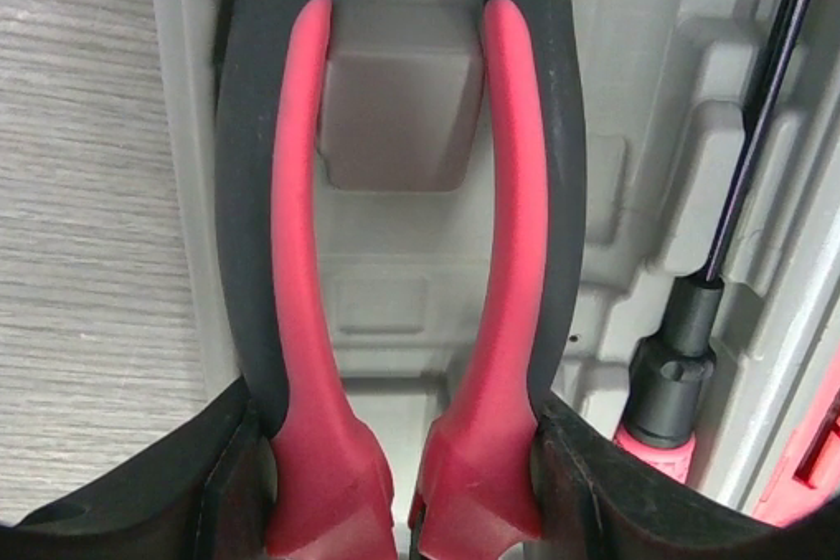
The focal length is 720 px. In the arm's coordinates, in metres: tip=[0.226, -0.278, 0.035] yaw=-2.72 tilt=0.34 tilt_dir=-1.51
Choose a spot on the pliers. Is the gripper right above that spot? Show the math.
Pliers: pixel (471, 506)
Going straight down, the gripper lands at: (410, 398)
Error right in the picture ≈ 0.006 m
Error up in the picture ≈ 0.007 m, after correcting for the viewing angle (in raw pixels, the point is below the landing spot)
Picture right, in the arm's axes = (cos(yaw), sin(yaw)) = (cos(-2.72), sin(-2.72)) = (-0.912, -0.409)
Picture up, in the arm's axes = (-sin(yaw), cos(yaw)) = (0.409, -0.912)
Move = error right × picture right + error up × picture up = 0.006 × (-0.912, -0.409) + 0.007 × (0.409, -0.912) = (-0.003, -0.009) m
Target = tip + move = (0.226, -0.278) + (-0.003, -0.009) = (0.223, -0.287) m
Distance to move = √((-0.003)² + (-0.009)²) = 0.009 m
Lined up (within 0.02 m)? 0.009 < 0.02, so yes
